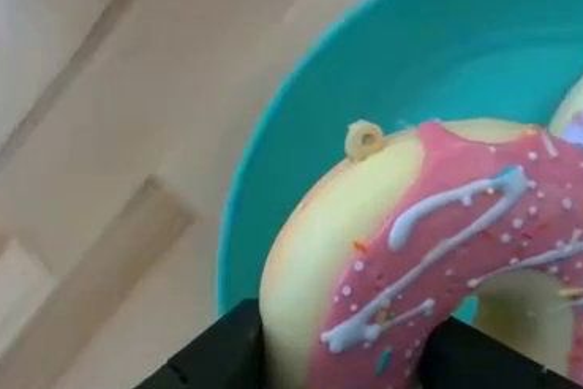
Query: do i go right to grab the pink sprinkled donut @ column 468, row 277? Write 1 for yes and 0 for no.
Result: 1
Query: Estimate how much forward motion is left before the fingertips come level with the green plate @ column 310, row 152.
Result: The green plate @ column 310, row 152 is 2.5 in ahead.
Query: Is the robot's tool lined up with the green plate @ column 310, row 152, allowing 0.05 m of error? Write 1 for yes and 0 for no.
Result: 1
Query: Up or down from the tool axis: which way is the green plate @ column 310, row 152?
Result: It's up in the gripper's frame.
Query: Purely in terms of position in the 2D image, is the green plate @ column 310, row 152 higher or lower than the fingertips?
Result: In the 2D image, the green plate @ column 310, row 152 appears higher than the fingertips.
